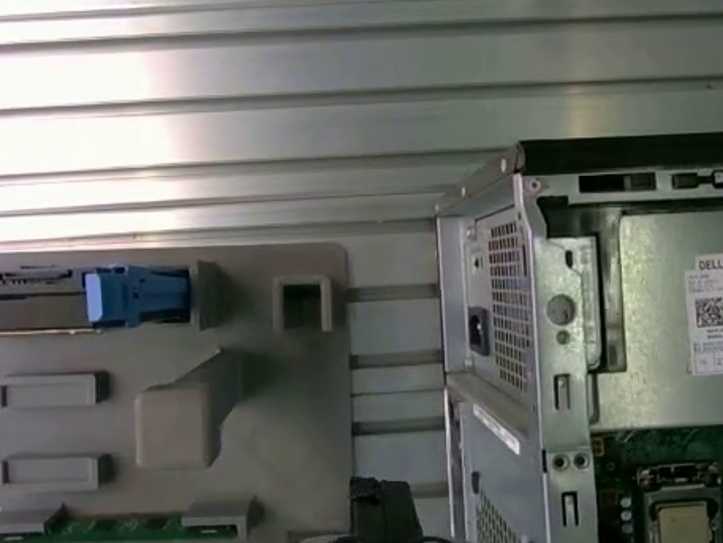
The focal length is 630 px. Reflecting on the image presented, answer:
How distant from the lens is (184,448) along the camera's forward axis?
0.743 ft

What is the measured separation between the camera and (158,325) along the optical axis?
14.24 inches

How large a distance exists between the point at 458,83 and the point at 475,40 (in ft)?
0.095

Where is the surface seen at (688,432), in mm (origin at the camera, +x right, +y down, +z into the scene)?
(190, 94, 367)

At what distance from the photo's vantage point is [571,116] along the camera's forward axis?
0.386m

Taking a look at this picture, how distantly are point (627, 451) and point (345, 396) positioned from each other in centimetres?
16.6

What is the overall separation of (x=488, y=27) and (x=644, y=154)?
0.204 meters

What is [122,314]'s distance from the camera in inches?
8.63

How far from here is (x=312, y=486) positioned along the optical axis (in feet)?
1.207

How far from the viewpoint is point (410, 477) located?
378mm

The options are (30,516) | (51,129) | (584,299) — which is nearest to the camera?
(584,299)

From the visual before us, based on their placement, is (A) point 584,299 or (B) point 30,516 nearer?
(A) point 584,299

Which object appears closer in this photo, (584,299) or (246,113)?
(584,299)

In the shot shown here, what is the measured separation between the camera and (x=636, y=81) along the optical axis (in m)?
0.388

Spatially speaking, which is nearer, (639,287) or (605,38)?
(639,287)

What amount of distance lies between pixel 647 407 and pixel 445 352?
0.157m

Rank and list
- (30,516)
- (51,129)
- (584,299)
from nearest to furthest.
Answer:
(584,299), (30,516), (51,129)

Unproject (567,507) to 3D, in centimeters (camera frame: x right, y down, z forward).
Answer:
(6.7, 7.6, 20.5)

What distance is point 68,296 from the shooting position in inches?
8.45

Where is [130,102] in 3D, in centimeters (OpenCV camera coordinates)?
(-14.0, -10.2, 37.2)

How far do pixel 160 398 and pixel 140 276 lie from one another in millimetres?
52

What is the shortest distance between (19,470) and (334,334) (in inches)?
7.68

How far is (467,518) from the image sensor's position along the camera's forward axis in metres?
0.318
